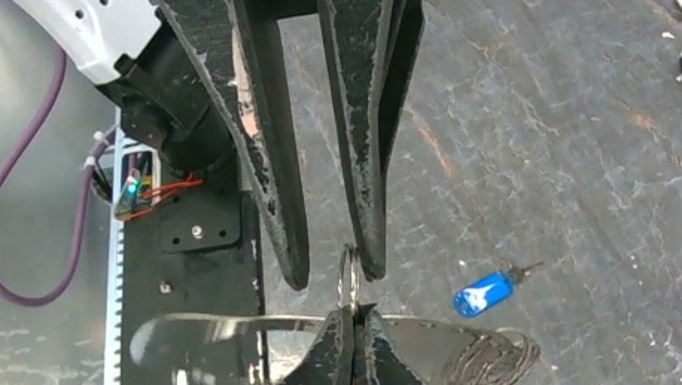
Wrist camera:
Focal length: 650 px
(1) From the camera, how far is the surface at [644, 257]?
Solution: 19.1 inches
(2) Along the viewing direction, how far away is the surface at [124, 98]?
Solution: 18.3 inches
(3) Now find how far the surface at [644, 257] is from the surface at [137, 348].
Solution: 15.8 inches
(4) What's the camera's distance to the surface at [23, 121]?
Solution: 24.8 inches
